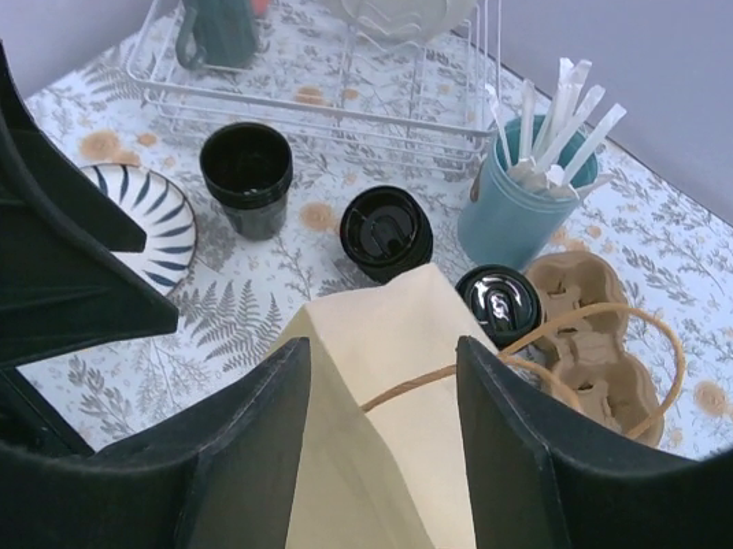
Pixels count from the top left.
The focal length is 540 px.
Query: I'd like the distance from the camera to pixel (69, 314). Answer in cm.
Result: 21.2
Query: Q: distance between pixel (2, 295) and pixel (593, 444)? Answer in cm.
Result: 20.1
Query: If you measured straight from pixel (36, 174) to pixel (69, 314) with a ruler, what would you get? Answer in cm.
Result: 10.3
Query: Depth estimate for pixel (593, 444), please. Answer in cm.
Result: 7.5
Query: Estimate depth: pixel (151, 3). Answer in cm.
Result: 77.9
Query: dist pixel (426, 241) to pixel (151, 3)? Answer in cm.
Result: 55.4
